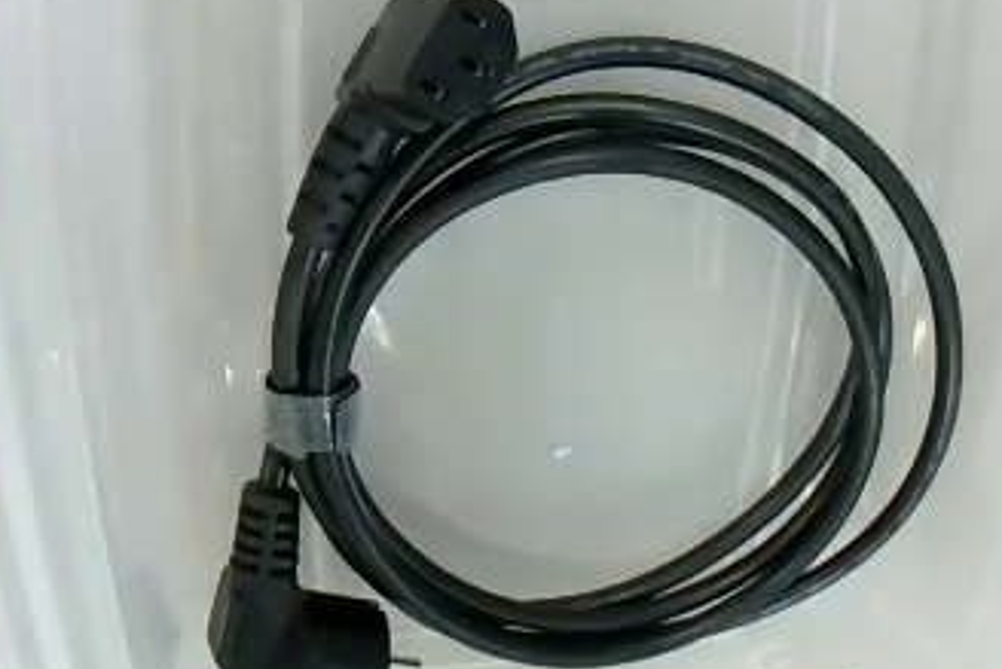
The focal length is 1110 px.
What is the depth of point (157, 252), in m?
0.223
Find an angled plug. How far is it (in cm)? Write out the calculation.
Pixel: (291, 658)
Edge pixels: (216, 600), (390, 635)
Size in the image = sqrt((390 - 216)^2 + (635 - 600)^2) = 177 px
Real size ≈ 4.0 cm
Distance = focal length * real size / size in the image = 1110 * 4.0 / 177 = 25.1 cm
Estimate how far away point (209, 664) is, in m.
0.271
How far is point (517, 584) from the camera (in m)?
0.278
